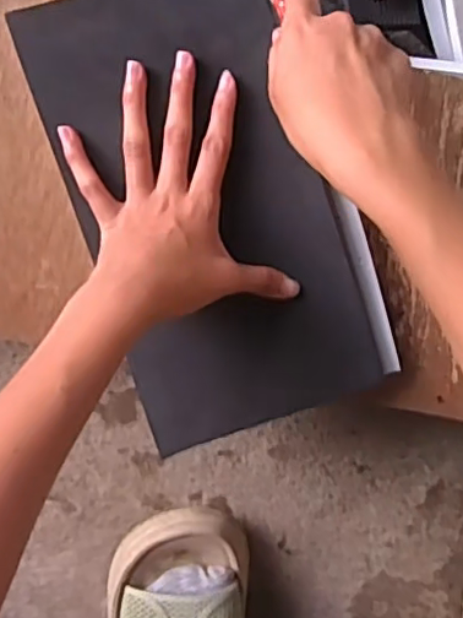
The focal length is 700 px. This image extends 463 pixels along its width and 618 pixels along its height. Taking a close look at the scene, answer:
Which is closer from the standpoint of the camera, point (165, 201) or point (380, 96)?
point (380, 96)

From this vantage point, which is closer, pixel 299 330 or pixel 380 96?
pixel 380 96

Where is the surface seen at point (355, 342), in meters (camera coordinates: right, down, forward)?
(0.081, 0.022, 0.453)

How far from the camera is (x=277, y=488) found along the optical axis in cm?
56.9

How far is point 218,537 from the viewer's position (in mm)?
539

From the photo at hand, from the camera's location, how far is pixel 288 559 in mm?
579

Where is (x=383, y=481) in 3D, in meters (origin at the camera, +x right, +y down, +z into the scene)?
(0.124, 0.139, 0.570)

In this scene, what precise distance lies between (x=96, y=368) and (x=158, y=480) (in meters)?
0.251

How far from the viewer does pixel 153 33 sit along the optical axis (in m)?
0.414

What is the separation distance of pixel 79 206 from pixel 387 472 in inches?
12.74

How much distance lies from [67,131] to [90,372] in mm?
165

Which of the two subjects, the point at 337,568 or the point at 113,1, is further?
the point at 337,568

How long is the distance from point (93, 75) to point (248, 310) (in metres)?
0.169

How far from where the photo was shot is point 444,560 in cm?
58.4

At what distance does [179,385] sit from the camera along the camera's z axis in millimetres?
455

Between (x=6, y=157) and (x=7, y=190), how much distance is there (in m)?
0.021

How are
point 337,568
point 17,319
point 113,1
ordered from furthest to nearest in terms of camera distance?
point 337,568
point 17,319
point 113,1

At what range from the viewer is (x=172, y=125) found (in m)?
0.418

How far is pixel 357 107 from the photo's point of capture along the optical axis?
1.050 feet

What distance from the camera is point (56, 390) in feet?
1.058

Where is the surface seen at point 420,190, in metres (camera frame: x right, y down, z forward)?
(0.083, -0.052, 0.302)

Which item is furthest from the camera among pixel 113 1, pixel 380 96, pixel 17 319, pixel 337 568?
pixel 337 568

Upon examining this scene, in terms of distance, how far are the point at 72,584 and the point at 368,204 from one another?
42.0 cm
